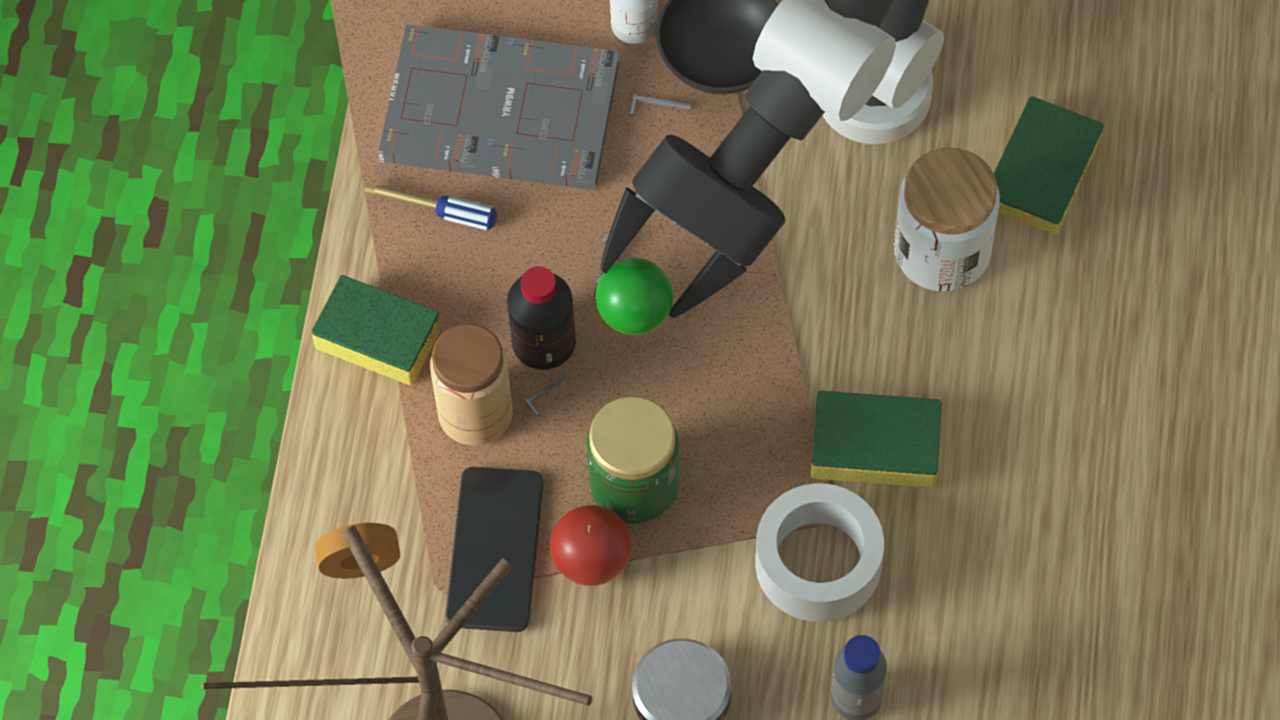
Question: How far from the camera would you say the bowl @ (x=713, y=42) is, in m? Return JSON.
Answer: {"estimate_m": 3.21}

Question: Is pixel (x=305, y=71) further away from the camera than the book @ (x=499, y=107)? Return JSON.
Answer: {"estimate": true}

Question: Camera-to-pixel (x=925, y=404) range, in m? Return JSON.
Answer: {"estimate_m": 3.01}

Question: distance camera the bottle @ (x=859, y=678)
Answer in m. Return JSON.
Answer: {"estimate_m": 2.84}

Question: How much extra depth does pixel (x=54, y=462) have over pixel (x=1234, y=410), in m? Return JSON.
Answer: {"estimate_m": 0.93}

